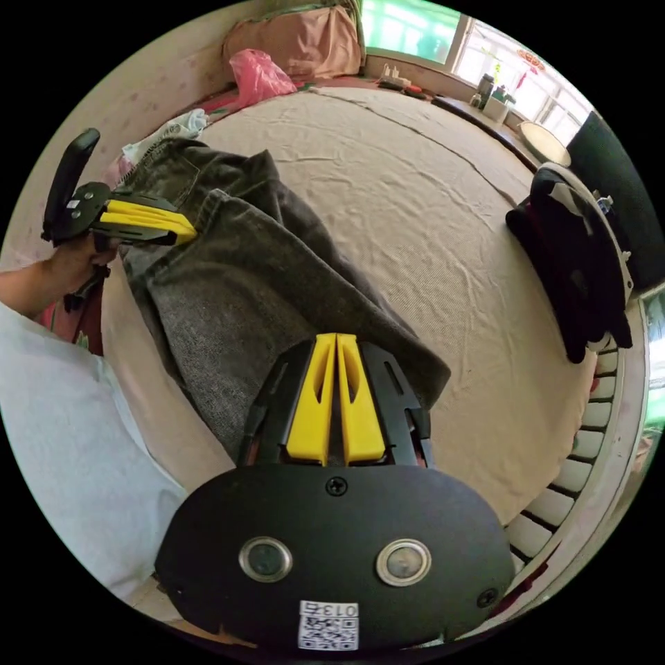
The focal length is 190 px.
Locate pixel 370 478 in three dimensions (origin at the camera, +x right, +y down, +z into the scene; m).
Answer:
(0.010, 0.039, 0.046)

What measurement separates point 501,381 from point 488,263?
0.156 meters

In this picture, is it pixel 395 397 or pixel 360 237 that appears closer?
pixel 395 397

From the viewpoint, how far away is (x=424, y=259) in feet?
0.654

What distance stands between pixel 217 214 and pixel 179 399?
0.207 m

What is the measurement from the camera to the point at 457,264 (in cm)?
20.0

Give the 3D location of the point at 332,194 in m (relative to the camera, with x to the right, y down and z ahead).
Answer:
(-0.003, -0.185, 0.209)

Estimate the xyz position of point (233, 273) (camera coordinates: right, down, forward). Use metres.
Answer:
(-0.098, -0.064, 0.168)

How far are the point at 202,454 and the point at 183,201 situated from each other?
1.056ft

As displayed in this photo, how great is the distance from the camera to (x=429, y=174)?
0.738ft

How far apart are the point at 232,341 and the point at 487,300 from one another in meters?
0.289

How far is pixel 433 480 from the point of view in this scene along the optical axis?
0.144 feet

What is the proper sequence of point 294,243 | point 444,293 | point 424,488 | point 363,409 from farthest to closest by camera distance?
point 444,293, point 294,243, point 363,409, point 424,488

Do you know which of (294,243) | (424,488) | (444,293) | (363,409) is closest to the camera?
(424,488)

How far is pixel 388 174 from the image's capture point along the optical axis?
0.720ft

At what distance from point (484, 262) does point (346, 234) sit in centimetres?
18.9

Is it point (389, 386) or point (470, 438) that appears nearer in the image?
point (389, 386)

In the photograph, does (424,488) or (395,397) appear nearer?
(424,488)

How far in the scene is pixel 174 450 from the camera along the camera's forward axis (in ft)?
0.521

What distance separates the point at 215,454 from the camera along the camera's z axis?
0.529 ft

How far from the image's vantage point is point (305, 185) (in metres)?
0.211

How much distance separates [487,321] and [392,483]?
0.760ft

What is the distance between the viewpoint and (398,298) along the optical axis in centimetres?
19.1
